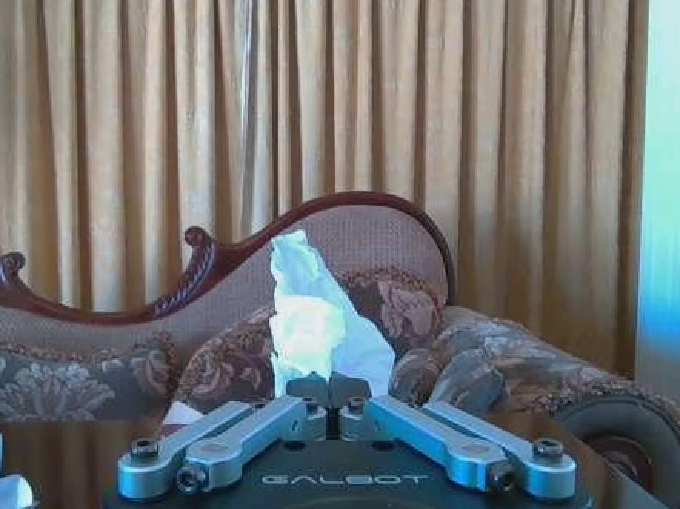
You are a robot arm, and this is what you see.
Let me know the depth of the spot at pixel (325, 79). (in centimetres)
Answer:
240.5
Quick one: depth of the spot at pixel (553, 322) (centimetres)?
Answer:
259.3
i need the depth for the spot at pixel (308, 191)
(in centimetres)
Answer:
242.9
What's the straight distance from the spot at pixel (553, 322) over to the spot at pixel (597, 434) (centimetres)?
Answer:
155.3
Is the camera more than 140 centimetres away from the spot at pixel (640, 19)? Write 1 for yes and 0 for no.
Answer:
1
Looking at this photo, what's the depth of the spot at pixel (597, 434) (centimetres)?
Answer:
110.1
